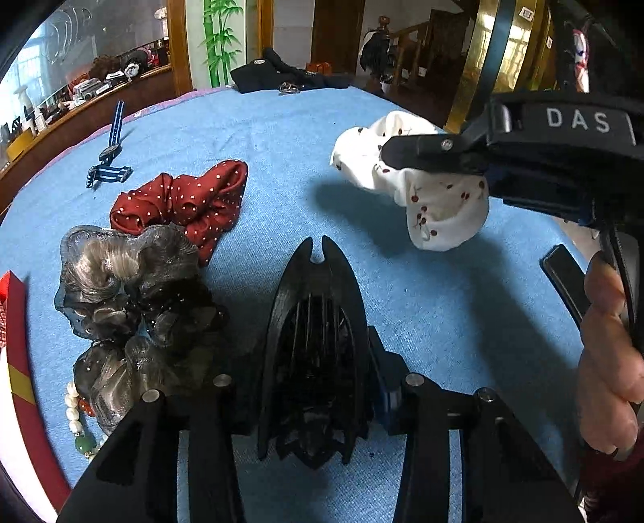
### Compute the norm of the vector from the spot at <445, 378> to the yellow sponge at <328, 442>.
not in this picture

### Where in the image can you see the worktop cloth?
<403, 322>

